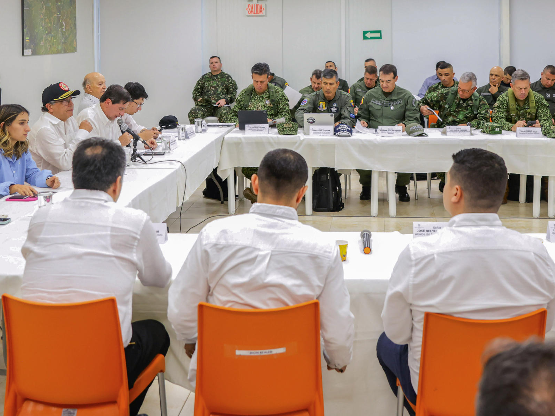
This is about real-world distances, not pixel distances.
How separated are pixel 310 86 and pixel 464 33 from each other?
2913 mm

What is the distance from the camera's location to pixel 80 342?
169 cm

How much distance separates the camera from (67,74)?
819 centimetres

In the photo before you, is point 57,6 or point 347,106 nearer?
point 347,106

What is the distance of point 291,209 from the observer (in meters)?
1.84

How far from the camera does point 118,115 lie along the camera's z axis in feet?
15.0

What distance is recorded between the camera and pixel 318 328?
162 centimetres

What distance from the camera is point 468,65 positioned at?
873cm

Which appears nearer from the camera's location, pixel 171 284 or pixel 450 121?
pixel 171 284

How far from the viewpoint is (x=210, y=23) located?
9.13 metres

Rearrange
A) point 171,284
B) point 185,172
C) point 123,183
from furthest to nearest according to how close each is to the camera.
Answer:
point 185,172
point 123,183
point 171,284

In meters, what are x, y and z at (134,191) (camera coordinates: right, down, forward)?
(-0.77, -0.09, 3.45)

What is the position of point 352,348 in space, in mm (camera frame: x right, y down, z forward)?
(224, 422, 1894)

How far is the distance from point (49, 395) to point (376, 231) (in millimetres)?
3807

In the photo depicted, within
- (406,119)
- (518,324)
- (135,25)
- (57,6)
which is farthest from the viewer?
(135,25)

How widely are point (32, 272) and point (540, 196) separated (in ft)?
17.5

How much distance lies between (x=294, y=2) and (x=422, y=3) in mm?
1794

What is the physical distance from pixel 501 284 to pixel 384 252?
847 millimetres

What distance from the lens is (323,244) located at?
172 cm

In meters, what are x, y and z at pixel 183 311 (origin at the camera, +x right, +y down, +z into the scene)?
(-0.26, 0.29, 1.80)

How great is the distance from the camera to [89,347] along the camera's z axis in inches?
67.0

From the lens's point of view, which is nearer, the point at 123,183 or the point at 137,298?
the point at 137,298

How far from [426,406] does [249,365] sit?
1.57 ft
